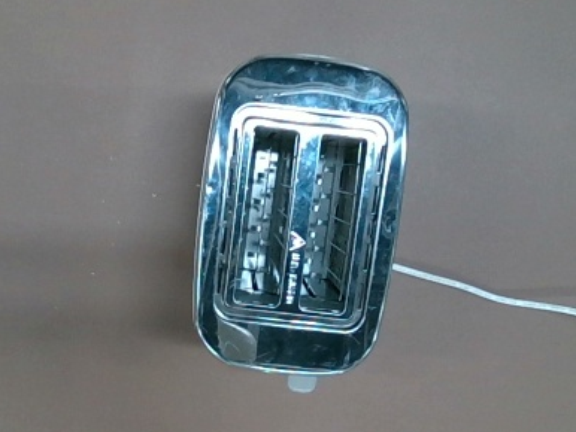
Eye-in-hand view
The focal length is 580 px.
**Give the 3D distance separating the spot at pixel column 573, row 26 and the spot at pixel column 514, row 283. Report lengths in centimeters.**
27.9 cm

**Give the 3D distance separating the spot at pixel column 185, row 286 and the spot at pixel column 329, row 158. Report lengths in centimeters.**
21.9 cm

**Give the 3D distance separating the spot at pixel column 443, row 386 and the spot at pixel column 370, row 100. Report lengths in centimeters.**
36.7 cm

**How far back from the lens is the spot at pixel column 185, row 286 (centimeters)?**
62.3 cm

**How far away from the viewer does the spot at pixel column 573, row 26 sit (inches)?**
25.0 in

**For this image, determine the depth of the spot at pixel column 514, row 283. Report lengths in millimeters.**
653 mm

